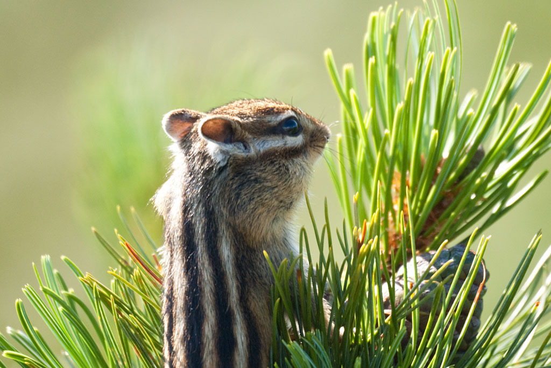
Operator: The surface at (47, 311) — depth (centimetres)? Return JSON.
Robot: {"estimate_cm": 23.0}
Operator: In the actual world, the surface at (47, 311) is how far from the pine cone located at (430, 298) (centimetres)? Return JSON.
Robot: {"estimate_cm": 10.4}
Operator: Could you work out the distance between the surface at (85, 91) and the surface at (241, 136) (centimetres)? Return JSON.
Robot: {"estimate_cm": 7.4}
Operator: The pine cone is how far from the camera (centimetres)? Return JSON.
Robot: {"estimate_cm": 22.6}
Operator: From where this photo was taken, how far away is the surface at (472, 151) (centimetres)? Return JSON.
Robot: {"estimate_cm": 24.9}
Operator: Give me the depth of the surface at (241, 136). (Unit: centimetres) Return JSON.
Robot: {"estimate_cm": 29.7}
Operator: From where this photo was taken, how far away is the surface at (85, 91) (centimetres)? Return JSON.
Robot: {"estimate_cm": 33.1}
